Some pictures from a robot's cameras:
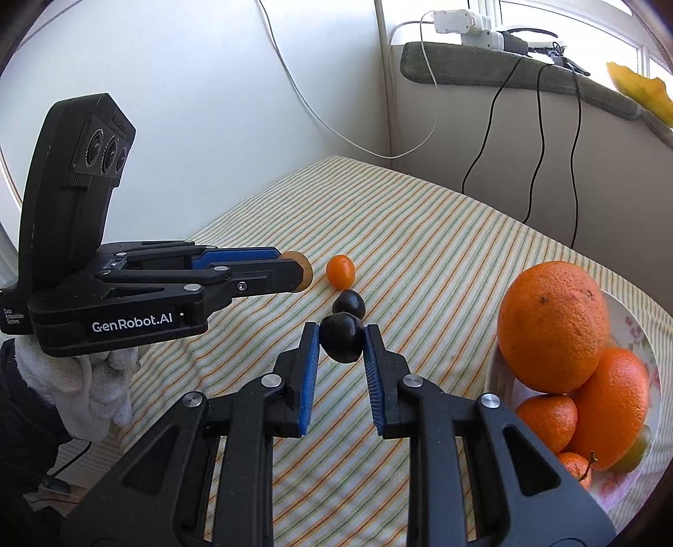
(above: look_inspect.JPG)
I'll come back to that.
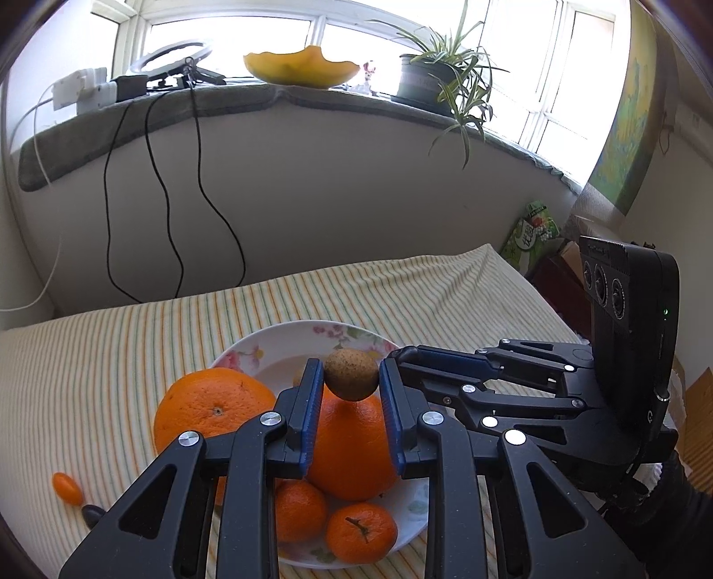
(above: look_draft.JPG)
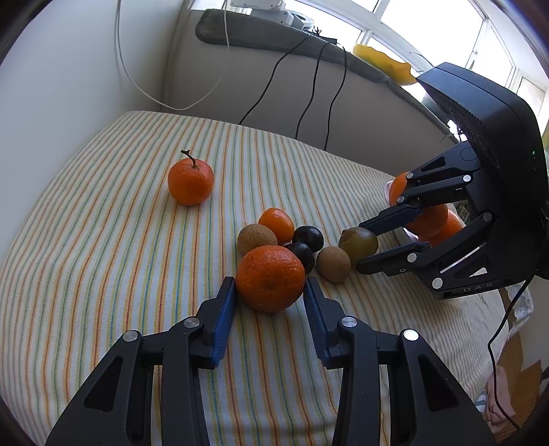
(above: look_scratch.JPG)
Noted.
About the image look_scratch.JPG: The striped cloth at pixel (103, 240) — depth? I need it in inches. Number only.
4.4

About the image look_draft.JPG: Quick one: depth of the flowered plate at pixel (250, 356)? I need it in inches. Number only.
7.4

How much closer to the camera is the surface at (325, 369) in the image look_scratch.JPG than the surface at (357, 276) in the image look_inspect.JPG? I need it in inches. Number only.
4.7

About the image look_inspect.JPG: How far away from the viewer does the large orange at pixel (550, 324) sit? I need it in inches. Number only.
3.3

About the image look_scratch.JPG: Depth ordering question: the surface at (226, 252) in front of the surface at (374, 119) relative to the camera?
Yes.

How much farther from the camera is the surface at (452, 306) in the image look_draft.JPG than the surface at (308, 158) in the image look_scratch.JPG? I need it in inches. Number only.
1.7

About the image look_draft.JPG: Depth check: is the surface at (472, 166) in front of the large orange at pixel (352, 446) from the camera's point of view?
No.

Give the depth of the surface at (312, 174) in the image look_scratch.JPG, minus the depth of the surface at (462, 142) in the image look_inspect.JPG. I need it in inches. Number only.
-5.0

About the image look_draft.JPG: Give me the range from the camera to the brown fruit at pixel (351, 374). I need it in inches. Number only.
4.5

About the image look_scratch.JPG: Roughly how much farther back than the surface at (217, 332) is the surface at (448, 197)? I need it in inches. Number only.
1.6

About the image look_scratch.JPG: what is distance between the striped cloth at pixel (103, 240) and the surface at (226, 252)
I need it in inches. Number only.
3.5

